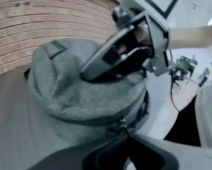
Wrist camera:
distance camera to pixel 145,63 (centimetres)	12
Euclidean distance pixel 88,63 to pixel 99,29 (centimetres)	89
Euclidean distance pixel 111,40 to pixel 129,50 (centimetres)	3
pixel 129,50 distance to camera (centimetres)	10
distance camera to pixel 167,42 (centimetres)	8
